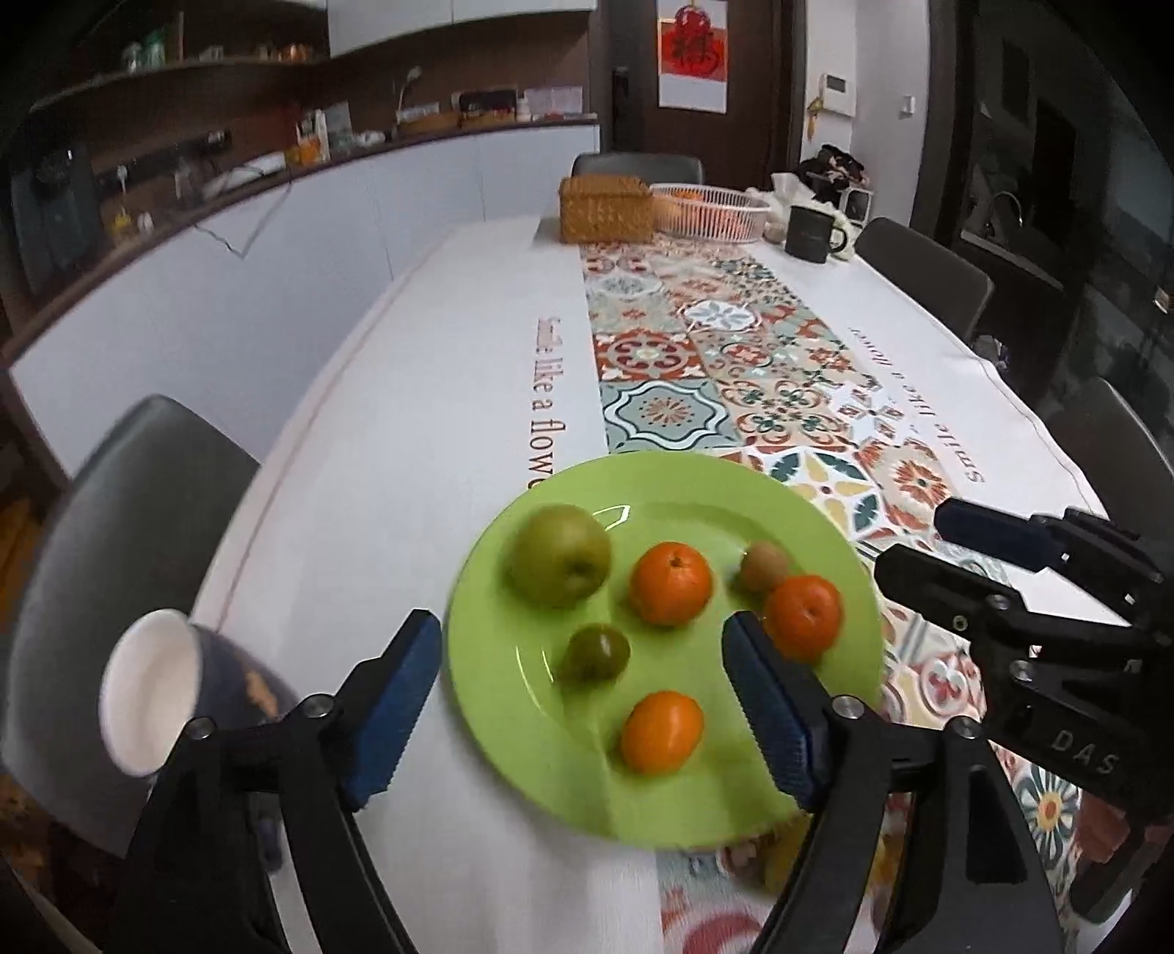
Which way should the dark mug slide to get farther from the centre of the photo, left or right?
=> right
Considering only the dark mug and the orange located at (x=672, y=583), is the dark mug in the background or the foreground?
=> the background
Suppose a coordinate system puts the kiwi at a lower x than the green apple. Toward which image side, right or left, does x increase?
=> left
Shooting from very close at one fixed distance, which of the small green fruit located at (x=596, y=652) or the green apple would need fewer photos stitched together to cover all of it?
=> the small green fruit
